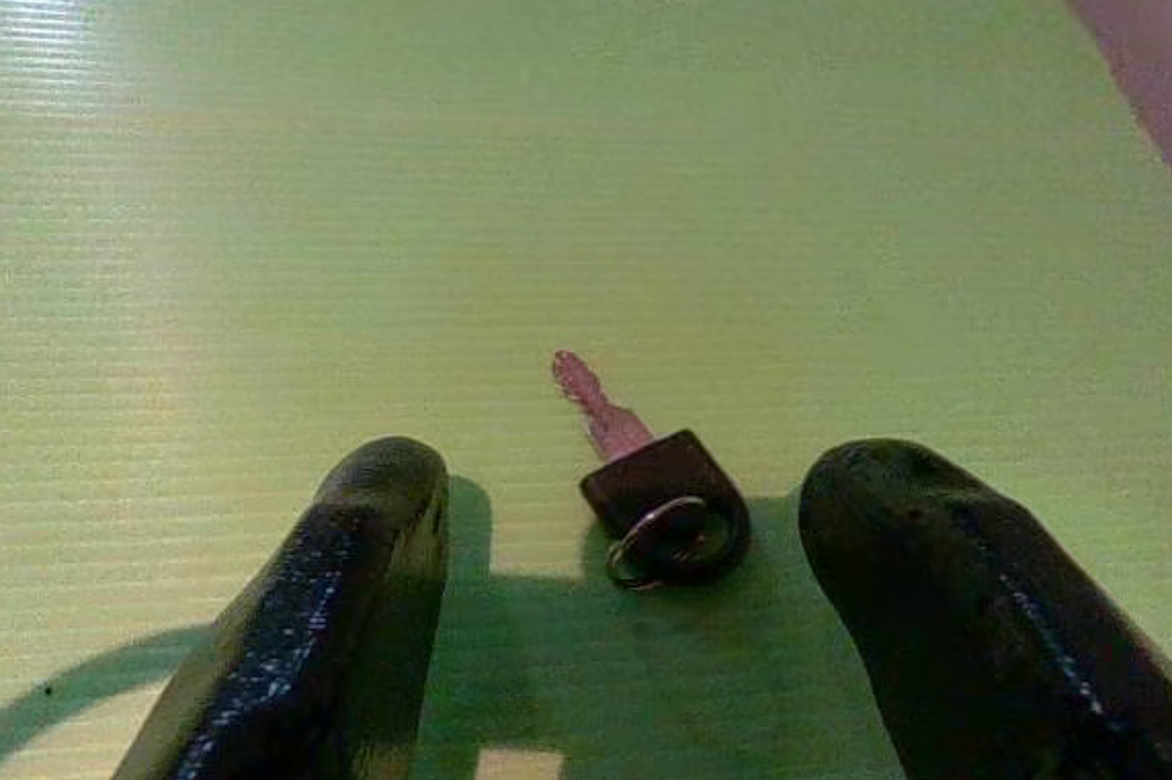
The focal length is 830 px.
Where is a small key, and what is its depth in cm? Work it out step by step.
Location: (675, 514)
Edges: (580, 484), (699, 443)
Apparent span = √((699 − 580)² + (484 − 443)²) = 126 px
Physical span ≈ 1.8 cm
Distance = focal length × physical span / apparent span = 830 × 1.8 / 126 = 11.9 cm
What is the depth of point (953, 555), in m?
0.071
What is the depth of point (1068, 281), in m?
0.154
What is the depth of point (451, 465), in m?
0.119
